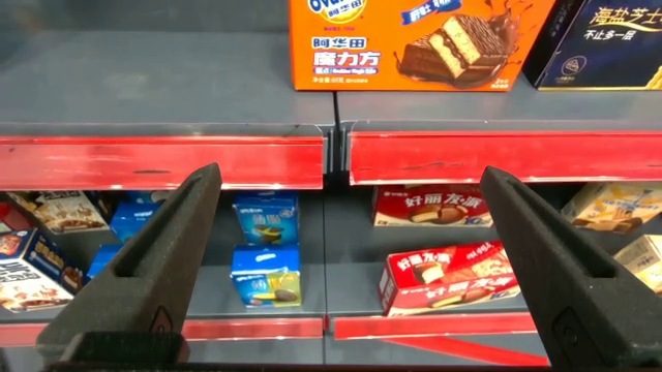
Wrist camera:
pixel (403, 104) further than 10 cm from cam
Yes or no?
yes
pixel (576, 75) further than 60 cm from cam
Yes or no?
no
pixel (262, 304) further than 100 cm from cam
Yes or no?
no
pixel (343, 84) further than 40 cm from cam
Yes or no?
no
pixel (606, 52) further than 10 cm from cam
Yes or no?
yes
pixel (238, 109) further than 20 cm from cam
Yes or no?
yes
